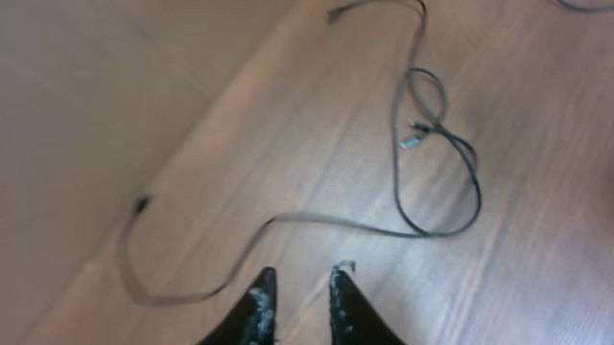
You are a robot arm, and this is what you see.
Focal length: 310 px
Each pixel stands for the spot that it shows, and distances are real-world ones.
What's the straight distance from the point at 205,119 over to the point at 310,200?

278mm

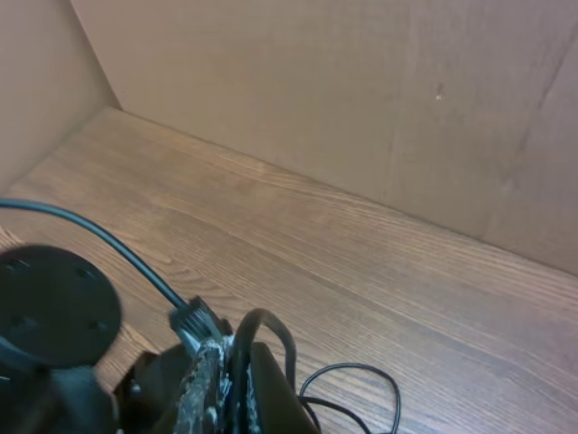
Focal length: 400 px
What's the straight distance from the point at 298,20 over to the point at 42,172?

677mm

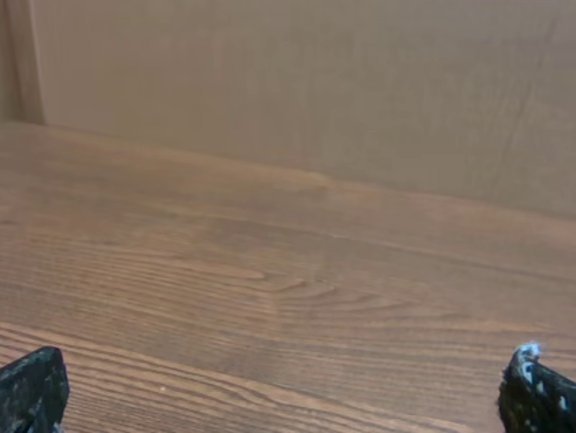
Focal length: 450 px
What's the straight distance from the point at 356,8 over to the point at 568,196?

368mm

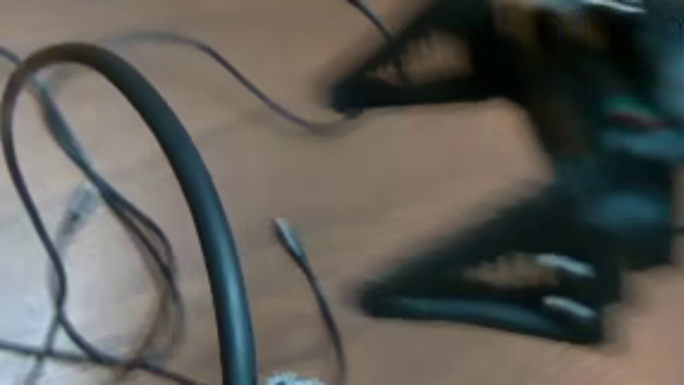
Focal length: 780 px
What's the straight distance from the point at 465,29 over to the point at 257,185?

357mm

